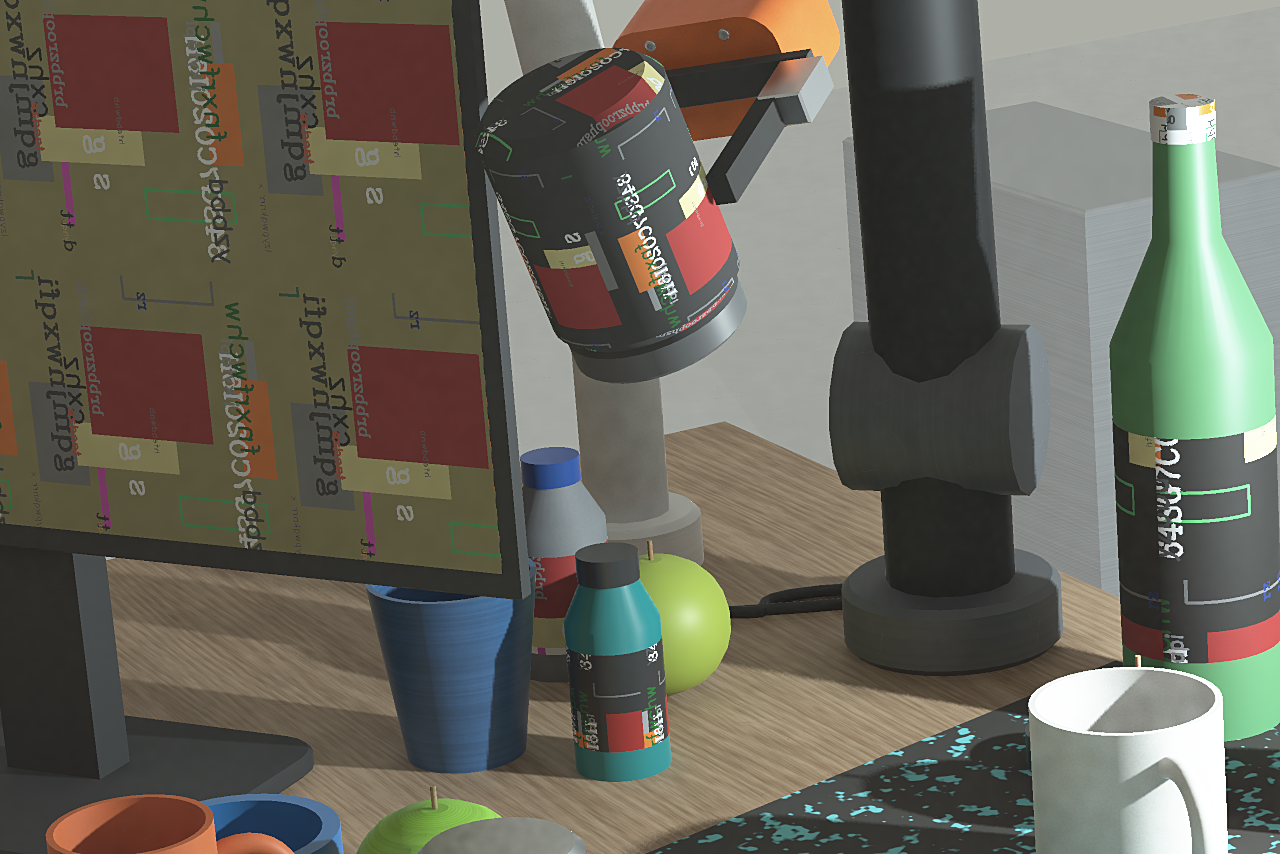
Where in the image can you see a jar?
(613,214)

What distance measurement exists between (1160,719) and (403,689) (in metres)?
0.379

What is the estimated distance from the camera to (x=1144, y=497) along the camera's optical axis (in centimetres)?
187.7

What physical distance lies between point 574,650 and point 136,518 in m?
0.215

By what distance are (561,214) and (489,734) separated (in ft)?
1.523

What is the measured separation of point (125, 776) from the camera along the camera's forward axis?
193.8cm

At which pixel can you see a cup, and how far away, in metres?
(457, 674), 1.913 metres

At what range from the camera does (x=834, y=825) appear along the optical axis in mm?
1837

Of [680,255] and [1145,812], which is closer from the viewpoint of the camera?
[680,255]

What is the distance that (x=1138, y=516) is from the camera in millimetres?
1883

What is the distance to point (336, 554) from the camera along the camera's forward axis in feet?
5.962

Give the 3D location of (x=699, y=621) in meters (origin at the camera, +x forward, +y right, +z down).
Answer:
(1.986, 0.029, 0.096)

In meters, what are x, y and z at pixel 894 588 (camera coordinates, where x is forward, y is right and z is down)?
(2.040, 0.129, 0.082)

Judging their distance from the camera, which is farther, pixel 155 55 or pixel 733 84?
pixel 155 55

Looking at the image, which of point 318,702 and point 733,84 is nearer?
point 733,84

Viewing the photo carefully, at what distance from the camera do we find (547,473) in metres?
2.026

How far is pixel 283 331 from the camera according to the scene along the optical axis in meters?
1.795

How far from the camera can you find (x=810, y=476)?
2.350 metres

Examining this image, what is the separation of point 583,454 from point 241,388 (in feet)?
1.301
